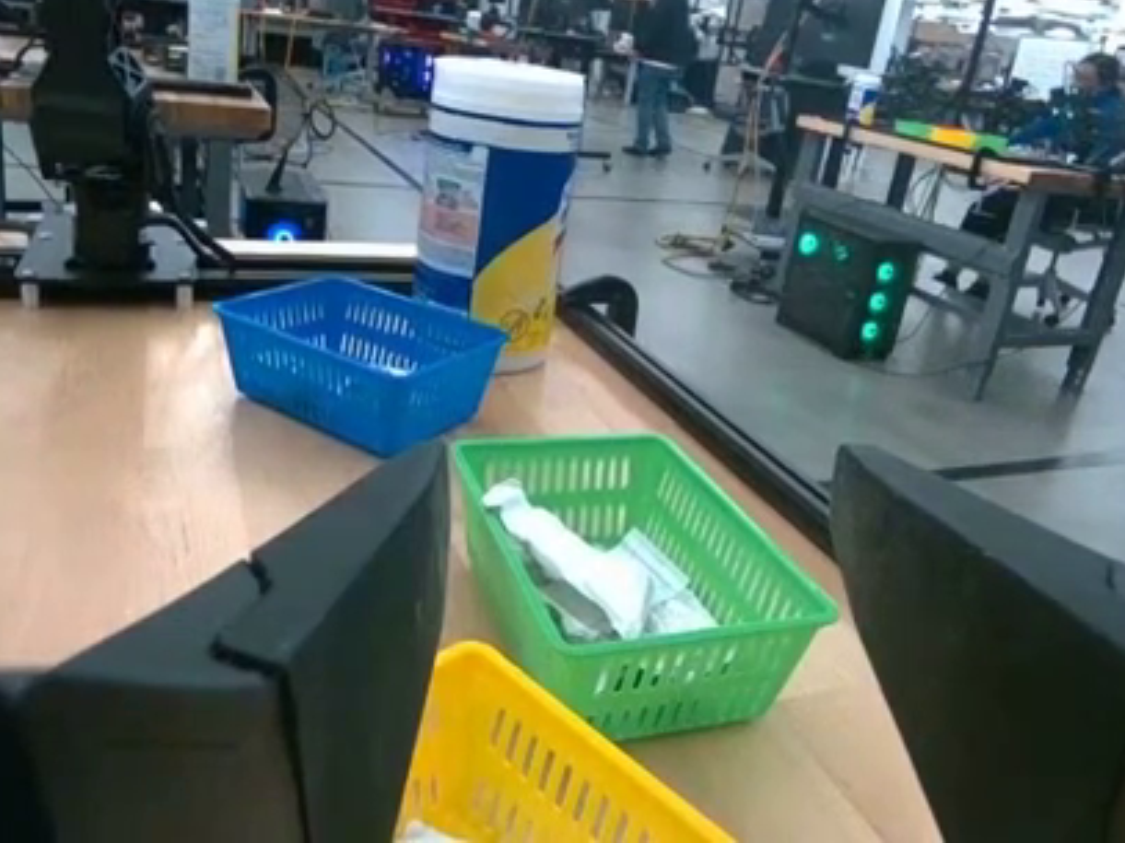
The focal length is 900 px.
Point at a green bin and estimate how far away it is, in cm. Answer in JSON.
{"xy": [650, 686], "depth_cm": 33.6}
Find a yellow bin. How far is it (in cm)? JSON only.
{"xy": [523, 775], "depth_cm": 26.9}
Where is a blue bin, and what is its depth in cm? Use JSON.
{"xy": [313, 355], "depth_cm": 52.6}
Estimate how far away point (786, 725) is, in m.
0.375
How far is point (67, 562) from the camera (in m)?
0.397
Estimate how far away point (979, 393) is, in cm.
289.3
